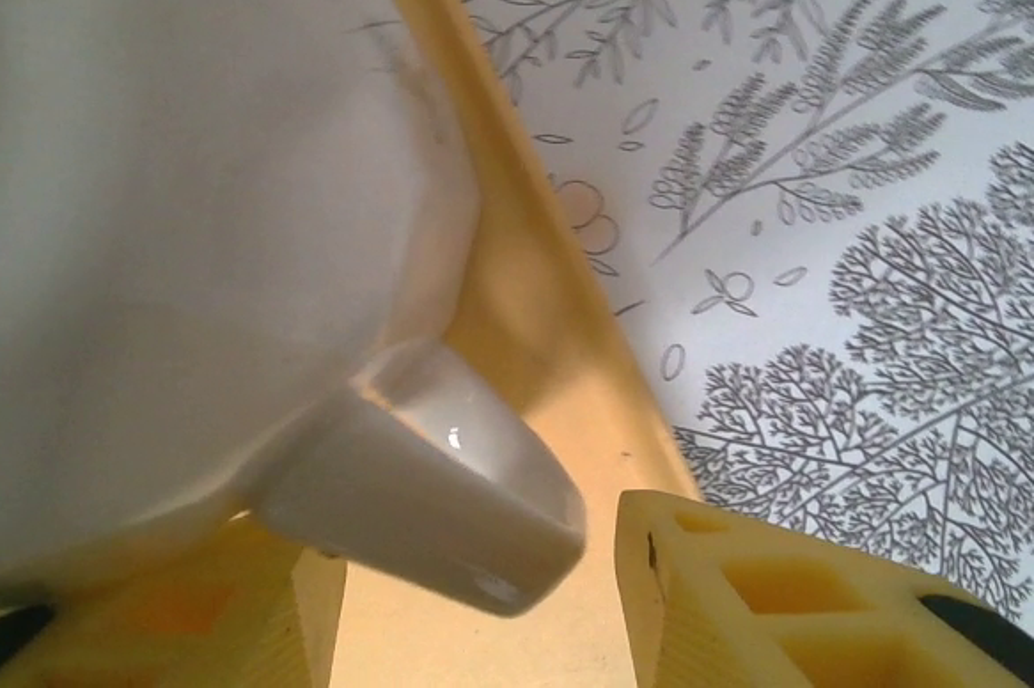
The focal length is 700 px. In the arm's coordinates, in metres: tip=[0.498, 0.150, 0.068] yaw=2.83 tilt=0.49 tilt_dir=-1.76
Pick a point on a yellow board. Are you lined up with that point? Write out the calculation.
Yellow board: pixel (520, 316)
Where the gripper would land: (493, 447)
Error right in the picture ≈ 0.006 m
Error up in the picture ≈ 0.027 m
Picture right, in the arm's axes = (cos(yaw), sin(yaw)) = (cos(2.83), sin(2.83)) = (-0.952, 0.307)
Picture up, in the arm's axes = (-sin(yaw), cos(yaw)) = (-0.307, -0.952)
Move = error right × picture right + error up × picture up = 0.006 × (-0.952, 0.307) + 0.027 × (-0.307, -0.952) = (-0.014, -0.024) m
Goal = tip + move = (0.498, 0.150) + (-0.014, -0.024) = (0.484, 0.126) m
Length of the move = √((-0.014)² + (-0.024)²) = 0.028 m
Lined up (within 0.02 m)? 0.028 ≥ 0.02, so no
